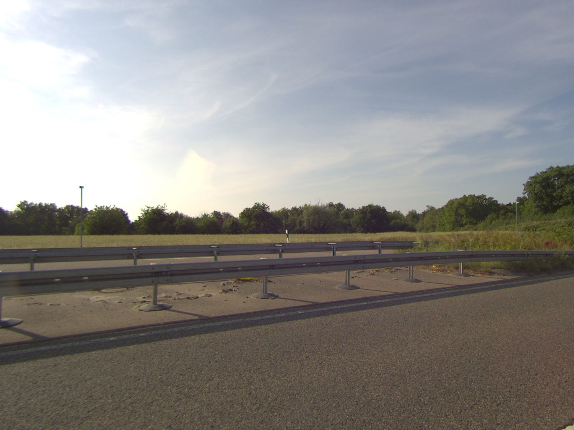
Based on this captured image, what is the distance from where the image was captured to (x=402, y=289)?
7.15 m

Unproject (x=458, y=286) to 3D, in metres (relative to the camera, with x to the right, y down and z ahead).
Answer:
(3.71, 1.48, 7.49)

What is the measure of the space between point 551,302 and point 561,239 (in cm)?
1022

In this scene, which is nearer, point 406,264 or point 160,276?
point 160,276

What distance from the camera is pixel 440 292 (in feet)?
22.7

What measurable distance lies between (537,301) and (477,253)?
11.5ft

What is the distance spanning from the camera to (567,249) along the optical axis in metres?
12.2

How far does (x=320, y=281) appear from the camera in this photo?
8.10 meters

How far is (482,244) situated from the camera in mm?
11738

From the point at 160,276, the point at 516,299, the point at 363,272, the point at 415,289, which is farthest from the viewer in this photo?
the point at 363,272

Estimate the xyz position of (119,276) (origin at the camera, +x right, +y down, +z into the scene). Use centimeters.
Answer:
(-247, 87, 530)

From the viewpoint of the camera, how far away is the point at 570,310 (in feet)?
18.5

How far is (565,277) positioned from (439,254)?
11.2ft

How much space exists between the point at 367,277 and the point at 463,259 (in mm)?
3576

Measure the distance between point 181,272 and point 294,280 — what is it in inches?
123

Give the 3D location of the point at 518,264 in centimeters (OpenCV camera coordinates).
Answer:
(676, 139, 1007)

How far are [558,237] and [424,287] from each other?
35.5ft

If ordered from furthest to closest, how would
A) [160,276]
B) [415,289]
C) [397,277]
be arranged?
1. [397,277]
2. [415,289]
3. [160,276]

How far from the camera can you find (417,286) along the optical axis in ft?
24.8

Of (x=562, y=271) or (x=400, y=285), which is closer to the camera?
(x=400, y=285)

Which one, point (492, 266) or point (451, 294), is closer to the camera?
point (451, 294)

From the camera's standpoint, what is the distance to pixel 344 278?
7725 mm

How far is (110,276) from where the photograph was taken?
524 centimetres
